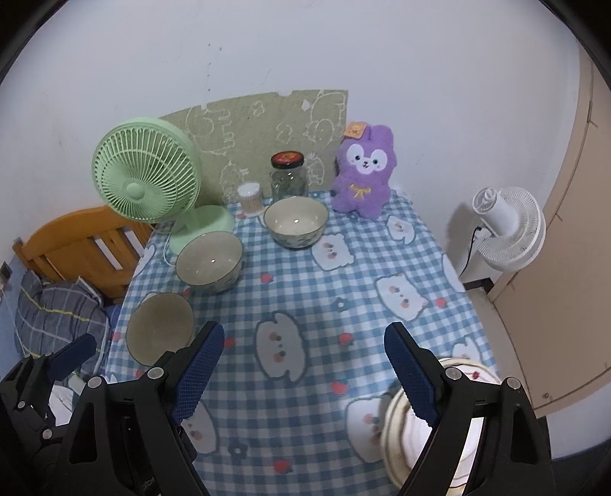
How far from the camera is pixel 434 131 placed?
493 millimetres

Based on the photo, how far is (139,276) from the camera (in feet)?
1.463

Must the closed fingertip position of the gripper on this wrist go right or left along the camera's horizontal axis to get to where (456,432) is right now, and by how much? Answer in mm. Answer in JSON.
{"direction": "right", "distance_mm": 43}

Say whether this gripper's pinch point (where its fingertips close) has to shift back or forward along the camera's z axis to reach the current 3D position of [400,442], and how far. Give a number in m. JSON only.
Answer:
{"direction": "forward", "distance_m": 0.072}

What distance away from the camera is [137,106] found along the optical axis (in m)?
0.351

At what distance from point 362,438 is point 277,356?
0.177 metres

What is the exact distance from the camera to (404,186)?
0.627m

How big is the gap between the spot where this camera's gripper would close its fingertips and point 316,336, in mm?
240

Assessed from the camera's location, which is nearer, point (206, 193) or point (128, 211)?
point (128, 211)

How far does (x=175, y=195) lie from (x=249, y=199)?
204 millimetres

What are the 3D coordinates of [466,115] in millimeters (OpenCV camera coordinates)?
(458, -412, 445)

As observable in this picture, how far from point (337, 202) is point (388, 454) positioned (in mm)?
506

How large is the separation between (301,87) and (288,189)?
0.236 metres

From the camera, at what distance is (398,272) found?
1.414 feet

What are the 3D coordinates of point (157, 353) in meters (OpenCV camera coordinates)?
(-0.234, 0.147, 0.303)

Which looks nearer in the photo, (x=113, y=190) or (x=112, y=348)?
(x=113, y=190)

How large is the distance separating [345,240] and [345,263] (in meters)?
0.063

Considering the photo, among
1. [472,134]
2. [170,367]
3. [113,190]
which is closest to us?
[170,367]

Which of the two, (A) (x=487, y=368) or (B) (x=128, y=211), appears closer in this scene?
(A) (x=487, y=368)

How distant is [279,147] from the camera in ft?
1.681

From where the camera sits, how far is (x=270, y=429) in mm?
260

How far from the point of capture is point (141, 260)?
479mm

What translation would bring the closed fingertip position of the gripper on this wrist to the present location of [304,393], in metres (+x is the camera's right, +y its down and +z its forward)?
(0.000, 0.149, 0.166)

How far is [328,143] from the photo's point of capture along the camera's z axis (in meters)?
0.516

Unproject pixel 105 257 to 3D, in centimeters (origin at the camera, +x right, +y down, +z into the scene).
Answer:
(-74.4, -1.7, 65.3)

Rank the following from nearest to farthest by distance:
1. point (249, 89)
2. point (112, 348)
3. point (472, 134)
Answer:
point (112, 348) < point (249, 89) < point (472, 134)

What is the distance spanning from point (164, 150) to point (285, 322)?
0.331 meters
